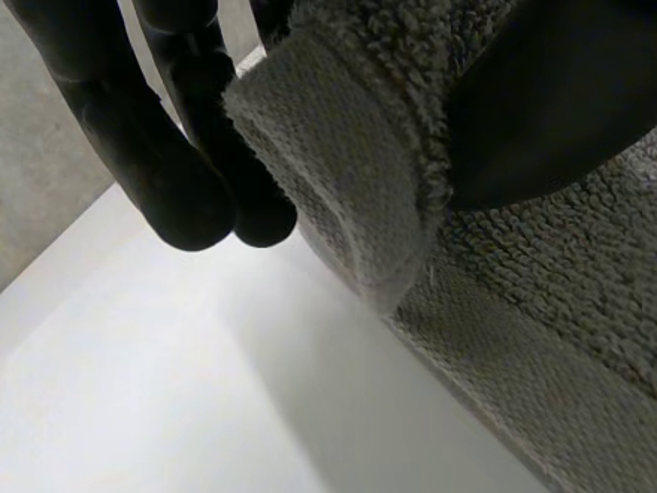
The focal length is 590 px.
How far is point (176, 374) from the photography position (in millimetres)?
251

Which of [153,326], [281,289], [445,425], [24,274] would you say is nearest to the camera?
[445,425]

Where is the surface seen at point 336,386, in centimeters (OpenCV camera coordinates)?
(0.3, 4.4, 18.5)

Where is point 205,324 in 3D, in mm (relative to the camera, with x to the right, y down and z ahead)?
(-54, 35, 263)

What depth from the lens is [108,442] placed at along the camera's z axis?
251 mm

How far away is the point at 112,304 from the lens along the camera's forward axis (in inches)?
13.79

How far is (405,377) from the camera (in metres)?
0.17

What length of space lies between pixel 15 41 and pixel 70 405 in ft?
1.11

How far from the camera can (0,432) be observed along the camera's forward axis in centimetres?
33.8

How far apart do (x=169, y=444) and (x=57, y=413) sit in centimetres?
11.3

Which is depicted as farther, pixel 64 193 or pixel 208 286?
pixel 64 193

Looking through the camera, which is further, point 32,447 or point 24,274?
point 24,274

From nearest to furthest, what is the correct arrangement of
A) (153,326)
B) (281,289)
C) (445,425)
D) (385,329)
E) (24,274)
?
(445,425), (385,329), (281,289), (153,326), (24,274)

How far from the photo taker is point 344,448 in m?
0.17

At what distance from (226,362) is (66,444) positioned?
0.339ft

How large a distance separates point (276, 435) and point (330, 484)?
0.03m

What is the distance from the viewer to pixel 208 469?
0.20 m

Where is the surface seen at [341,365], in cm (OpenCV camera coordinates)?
(0.4, 3.9, 19.0)

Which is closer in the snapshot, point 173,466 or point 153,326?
point 173,466

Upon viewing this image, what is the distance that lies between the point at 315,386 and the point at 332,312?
3.0 cm

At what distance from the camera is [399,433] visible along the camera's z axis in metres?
0.16

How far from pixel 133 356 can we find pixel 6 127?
325 mm

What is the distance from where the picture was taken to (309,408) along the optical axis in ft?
0.61
